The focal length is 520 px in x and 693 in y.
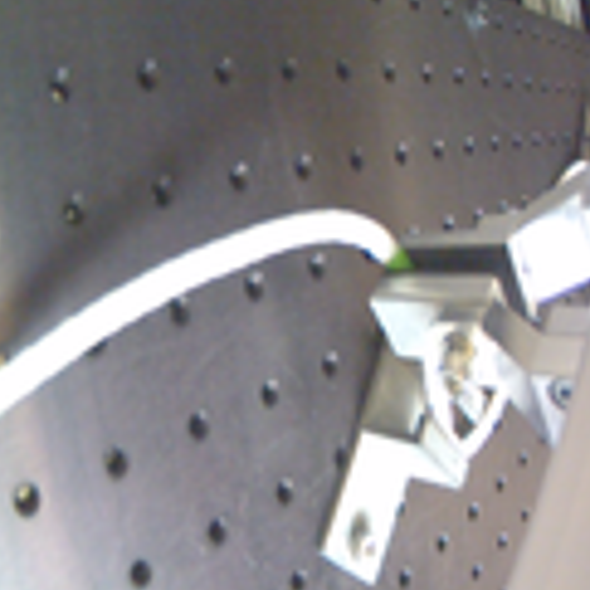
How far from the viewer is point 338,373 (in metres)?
0.175

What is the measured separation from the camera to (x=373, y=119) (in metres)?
0.189

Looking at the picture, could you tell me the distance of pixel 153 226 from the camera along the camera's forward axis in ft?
0.445

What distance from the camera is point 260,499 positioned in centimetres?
15.5

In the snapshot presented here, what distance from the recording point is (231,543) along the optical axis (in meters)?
0.148

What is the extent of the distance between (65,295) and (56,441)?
0.090ft

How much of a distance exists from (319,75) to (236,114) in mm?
37

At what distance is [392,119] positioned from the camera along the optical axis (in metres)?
0.196

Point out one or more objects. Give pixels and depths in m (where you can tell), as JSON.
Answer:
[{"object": "fixture", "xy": [387, 470], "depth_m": 0.184}, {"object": "cable", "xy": [226, 270]}]

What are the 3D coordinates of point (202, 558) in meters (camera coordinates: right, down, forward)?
(-0.027, 0.057, 0.141)

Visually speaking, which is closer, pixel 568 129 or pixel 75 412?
pixel 75 412

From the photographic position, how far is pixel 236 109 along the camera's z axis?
6.00 inches

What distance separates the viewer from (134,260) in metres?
0.132

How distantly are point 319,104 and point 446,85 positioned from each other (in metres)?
0.079

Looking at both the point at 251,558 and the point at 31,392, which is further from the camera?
the point at 251,558

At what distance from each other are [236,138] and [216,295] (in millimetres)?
36

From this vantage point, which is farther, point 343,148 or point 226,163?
point 343,148

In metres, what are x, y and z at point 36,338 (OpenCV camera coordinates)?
(-0.063, 0.008, 0.115)
